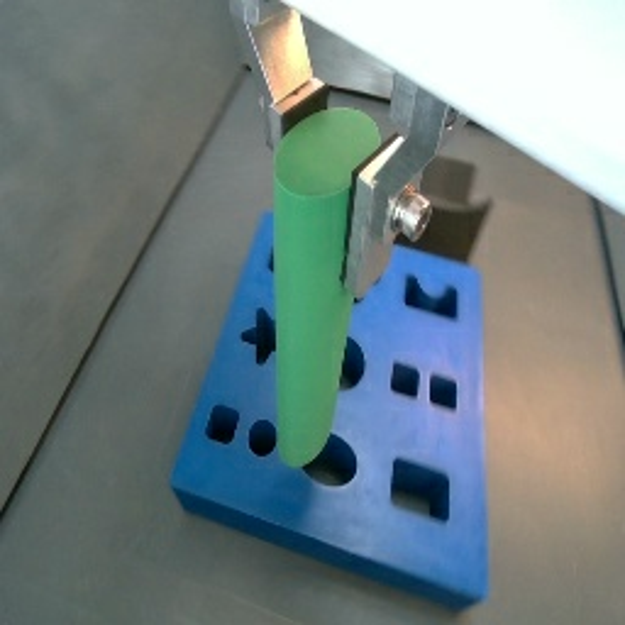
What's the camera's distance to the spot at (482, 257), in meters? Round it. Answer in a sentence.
From the lens, the spot at (482, 257) is about 0.46 meters away.
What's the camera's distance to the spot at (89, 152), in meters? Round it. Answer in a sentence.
From the lens, the spot at (89, 152) is about 0.41 meters away.
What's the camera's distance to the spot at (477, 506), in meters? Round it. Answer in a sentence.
From the lens, the spot at (477, 506) is about 0.28 meters away.
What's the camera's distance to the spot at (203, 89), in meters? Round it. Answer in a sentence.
From the lens, the spot at (203, 89) is about 0.56 meters away.
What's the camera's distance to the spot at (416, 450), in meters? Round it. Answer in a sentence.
From the lens, the spot at (416, 450) is about 0.30 meters away.
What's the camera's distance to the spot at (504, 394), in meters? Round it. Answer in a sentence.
From the lens, the spot at (504, 394) is about 0.38 meters away.
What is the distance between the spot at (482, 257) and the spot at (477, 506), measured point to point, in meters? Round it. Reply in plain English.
Straight-line distance, the spot at (482, 257) to the spot at (477, 506): 0.26 meters.
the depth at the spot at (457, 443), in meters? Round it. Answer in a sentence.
Relative to the camera, the spot at (457, 443) sits at a depth of 0.30 meters.
